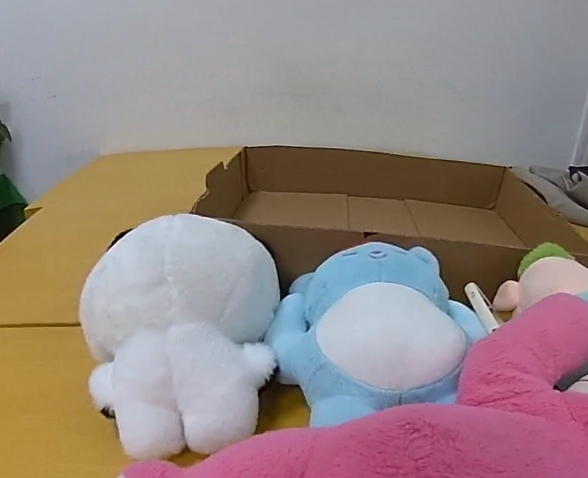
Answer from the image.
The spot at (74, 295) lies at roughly 0.49 meters from the camera.
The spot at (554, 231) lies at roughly 0.48 meters from the camera.
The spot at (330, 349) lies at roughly 0.27 meters from the camera.
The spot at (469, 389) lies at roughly 0.23 meters from the camera.
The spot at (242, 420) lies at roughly 0.27 meters from the camera.
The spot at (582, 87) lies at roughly 0.96 meters from the camera.
